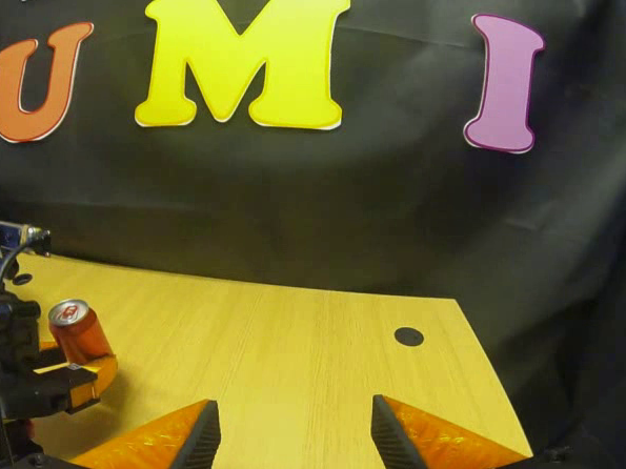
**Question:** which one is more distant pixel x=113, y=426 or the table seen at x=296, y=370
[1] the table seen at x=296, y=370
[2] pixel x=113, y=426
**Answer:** [1] the table seen at x=296, y=370

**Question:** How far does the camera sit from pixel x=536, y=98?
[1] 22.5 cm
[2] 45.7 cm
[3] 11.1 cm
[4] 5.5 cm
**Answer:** [2] 45.7 cm

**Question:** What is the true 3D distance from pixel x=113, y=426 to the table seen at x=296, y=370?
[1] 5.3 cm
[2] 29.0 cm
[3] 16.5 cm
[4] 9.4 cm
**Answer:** [2] 29.0 cm

